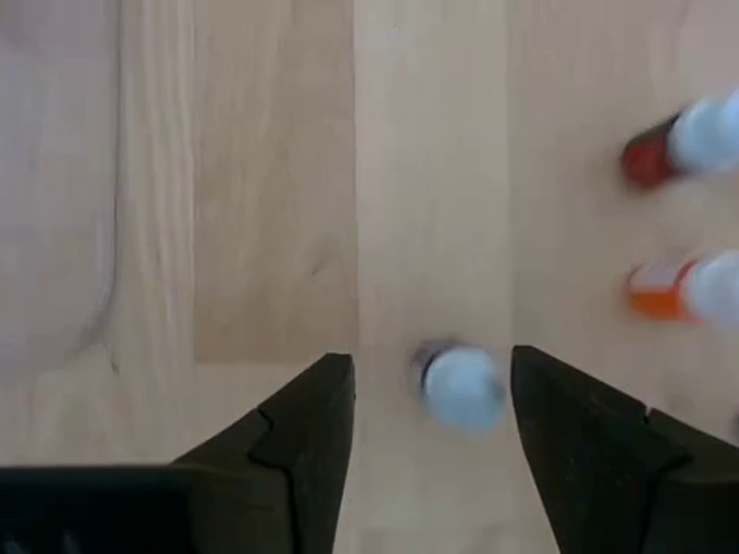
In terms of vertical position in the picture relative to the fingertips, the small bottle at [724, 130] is further up.
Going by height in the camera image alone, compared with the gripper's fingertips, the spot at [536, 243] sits higher.
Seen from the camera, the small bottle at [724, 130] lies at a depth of 0.114 m.
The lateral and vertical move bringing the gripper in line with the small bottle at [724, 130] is 0.068 m to the right and 0.048 m up.
